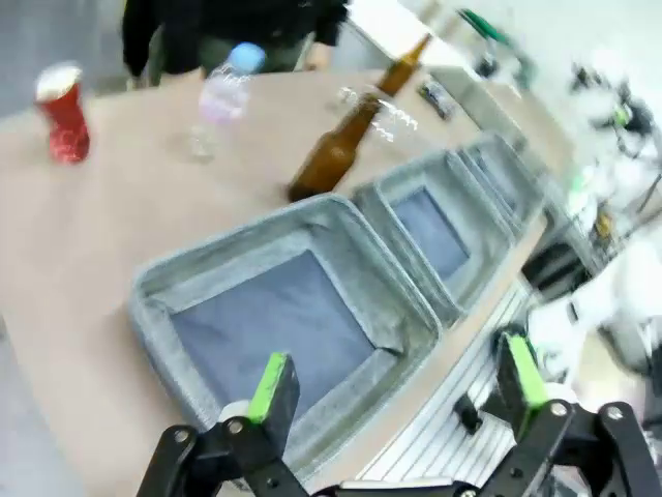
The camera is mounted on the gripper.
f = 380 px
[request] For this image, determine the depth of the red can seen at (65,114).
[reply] Looks like 0.307 m.
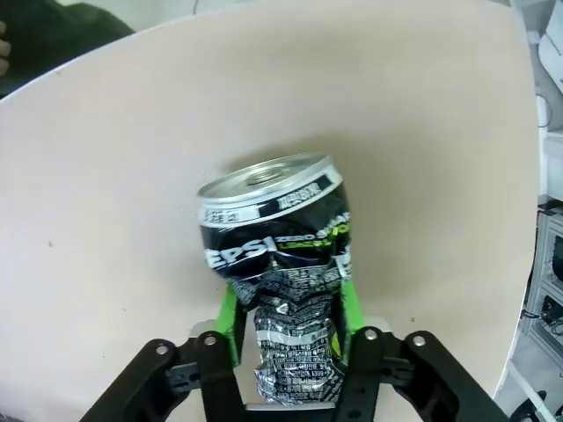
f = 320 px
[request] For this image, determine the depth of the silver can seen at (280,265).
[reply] Looks like 0.113 m.
